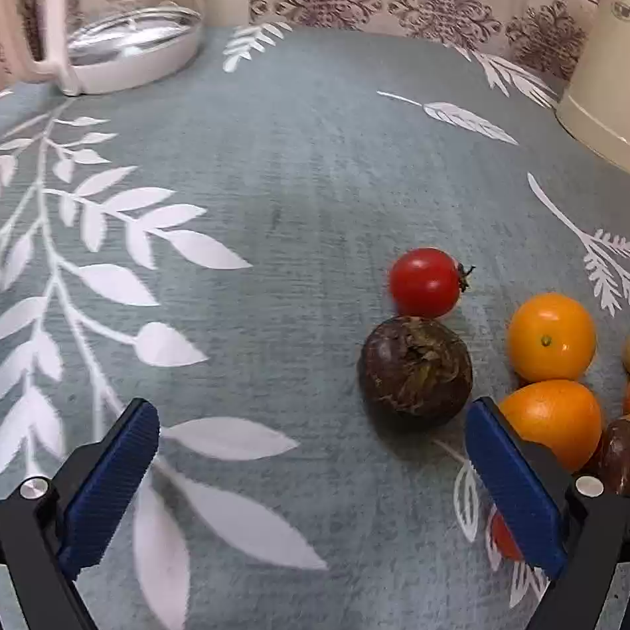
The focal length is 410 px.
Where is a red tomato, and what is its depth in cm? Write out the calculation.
Location: (429, 283)
Endpoints: (395, 263), (454, 305)
Span in the image = √((454 − 395)² + (305 − 263)²) = 72 px
Actual span ≈ 2.9 cm
Depth = focal length × actual span ÷ span in the image = 410 × 2.9 ÷ 72 = 16.5 cm
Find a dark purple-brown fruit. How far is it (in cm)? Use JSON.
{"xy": [413, 370], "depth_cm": 12.6}
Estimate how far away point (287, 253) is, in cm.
18.3
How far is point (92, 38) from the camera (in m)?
0.281
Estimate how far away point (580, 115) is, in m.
0.301
